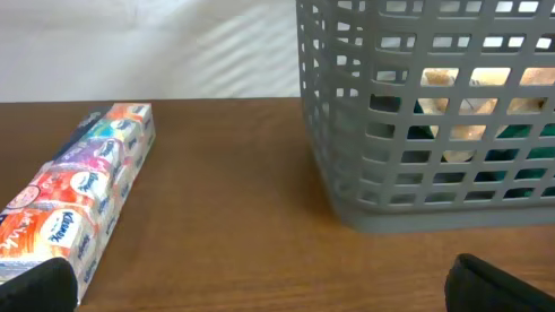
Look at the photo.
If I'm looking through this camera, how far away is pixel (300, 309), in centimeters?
Around 28.4 cm.
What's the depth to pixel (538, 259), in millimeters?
Somewhere near 333 mm.
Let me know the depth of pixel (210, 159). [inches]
That's 17.9 in.
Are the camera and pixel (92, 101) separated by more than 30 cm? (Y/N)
Y.
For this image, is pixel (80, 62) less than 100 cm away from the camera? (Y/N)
Y.
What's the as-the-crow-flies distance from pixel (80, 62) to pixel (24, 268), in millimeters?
It comes to 413 mm.
